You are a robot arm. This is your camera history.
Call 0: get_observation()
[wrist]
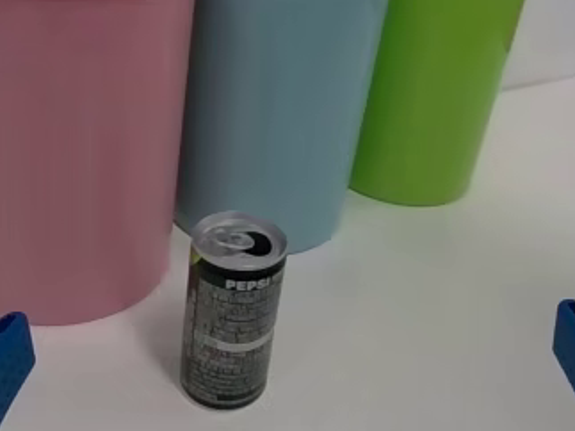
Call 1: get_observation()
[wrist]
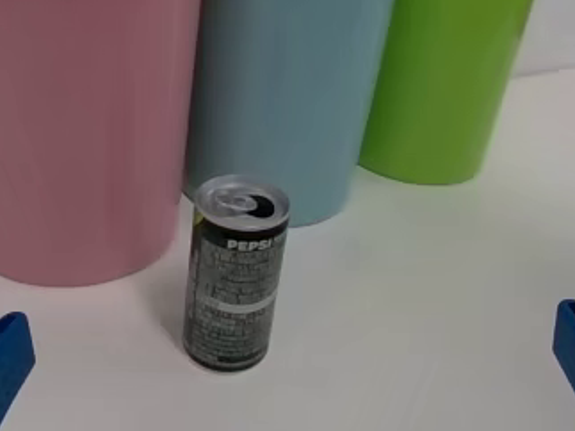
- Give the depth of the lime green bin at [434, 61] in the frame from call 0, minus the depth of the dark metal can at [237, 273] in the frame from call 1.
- 211 mm
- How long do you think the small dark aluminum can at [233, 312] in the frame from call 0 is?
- 109 mm
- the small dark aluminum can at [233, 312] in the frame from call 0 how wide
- 50 mm
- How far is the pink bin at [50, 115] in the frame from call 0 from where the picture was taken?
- 382 mm
